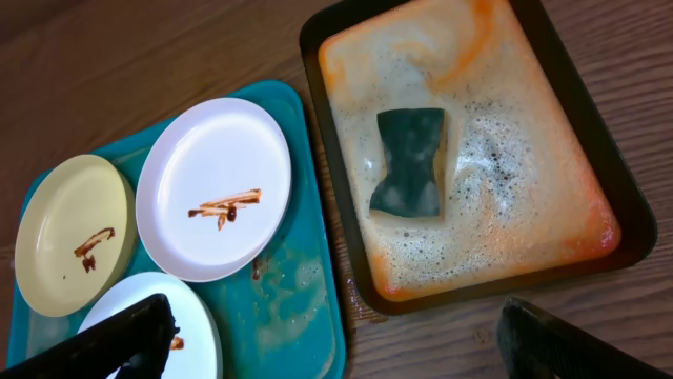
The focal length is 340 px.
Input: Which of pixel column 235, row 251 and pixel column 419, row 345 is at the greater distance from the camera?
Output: pixel column 235, row 251
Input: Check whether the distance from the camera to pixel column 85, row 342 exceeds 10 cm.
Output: no
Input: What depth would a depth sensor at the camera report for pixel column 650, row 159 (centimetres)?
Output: about 23.7 cm
